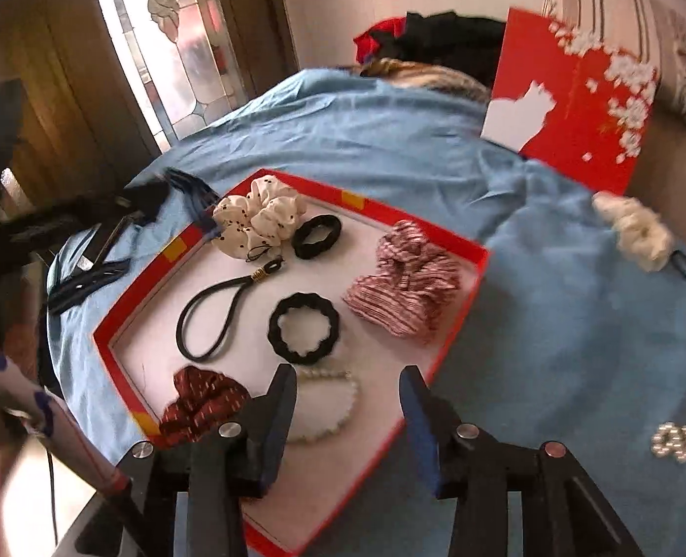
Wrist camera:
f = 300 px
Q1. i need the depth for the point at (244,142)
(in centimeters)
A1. ~46 centimetres

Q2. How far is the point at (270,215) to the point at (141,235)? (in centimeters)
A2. ~21 centimetres

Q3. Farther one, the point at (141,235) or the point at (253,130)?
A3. the point at (253,130)

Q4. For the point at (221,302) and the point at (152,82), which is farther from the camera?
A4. the point at (152,82)

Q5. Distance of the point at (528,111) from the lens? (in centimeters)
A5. ~32 centimetres

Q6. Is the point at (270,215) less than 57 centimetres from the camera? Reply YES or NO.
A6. YES

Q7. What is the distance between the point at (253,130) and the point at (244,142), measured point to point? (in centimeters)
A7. ~5 centimetres

